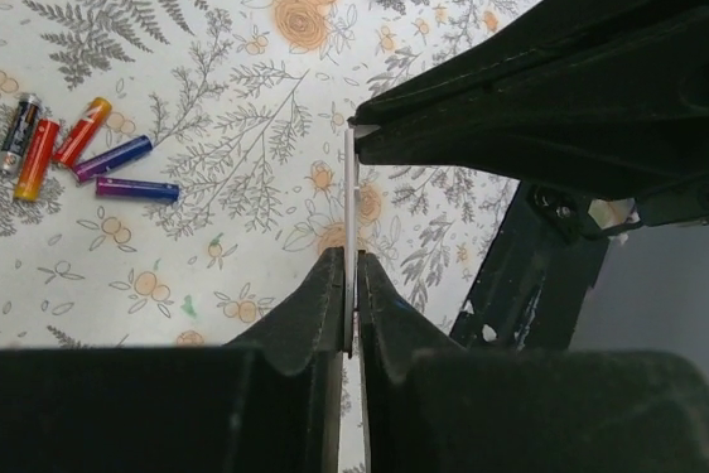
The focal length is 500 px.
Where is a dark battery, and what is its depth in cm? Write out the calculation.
Pixel: (19, 134)
Endpoints: (3, 175), (33, 94)
Size in the image = sqrt((33 - 3)^2 + (175 - 94)^2) = 86 px
Actual size ≈ 4.5 cm
Distance from the camera = focal length * actual size / size in the image = 500 * 4.5 / 86 = 26.2 cm
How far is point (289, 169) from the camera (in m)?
0.334
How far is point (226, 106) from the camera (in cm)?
31.9
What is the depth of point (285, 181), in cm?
33.1
